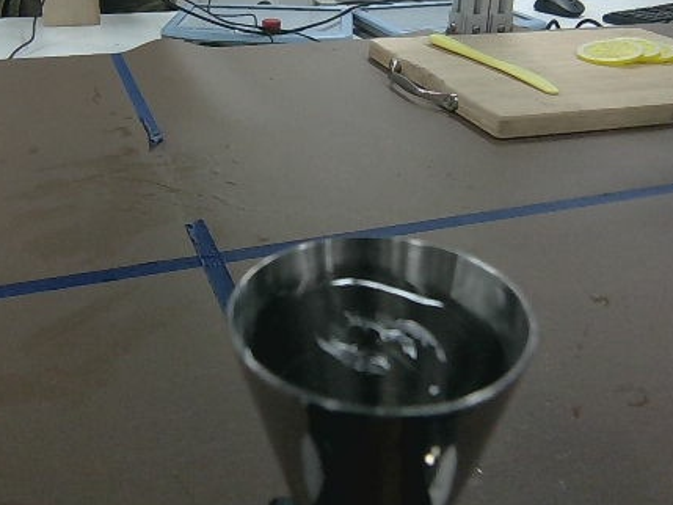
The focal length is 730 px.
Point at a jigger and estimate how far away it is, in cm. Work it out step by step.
Position in the image: (410, 416)
Edges: (245, 378), (518, 378)
Apparent span = 518 − 245 = 273 px
Actual span ≈ 6.2 cm
Distance = focal length × actual span ÷ apparent span = 730 × 6.2 ÷ 273 = 16.6 cm
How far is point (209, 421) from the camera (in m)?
0.254
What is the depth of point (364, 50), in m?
0.745
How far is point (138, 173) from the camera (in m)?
0.447
